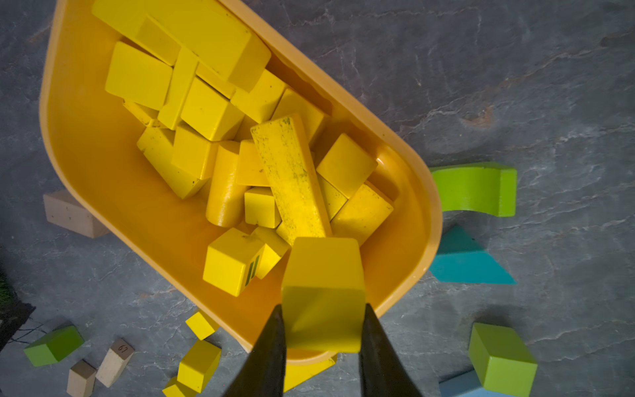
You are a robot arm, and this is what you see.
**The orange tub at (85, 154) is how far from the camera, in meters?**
About 0.162 m.

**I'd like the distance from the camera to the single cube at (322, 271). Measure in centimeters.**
About 8.7 cm.

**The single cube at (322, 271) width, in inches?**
About 1.2 in.

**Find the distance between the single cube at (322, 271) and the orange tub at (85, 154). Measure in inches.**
About 7.7 in.

